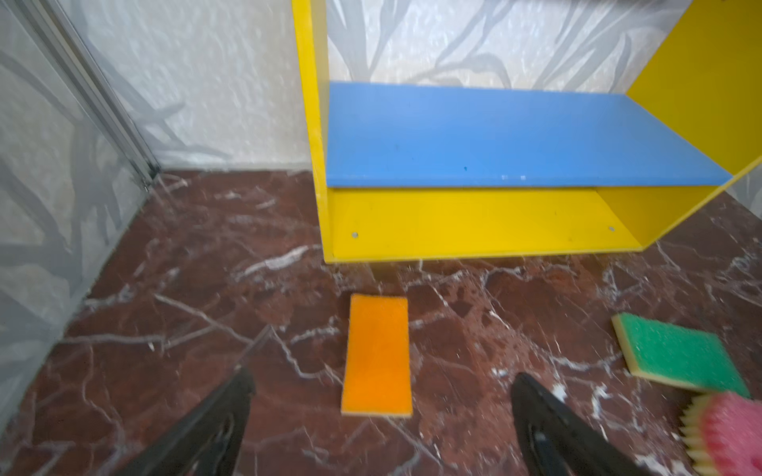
width of the orange rectangular sponge in scene: 66mm
the orange rectangular sponge depth value: 273mm
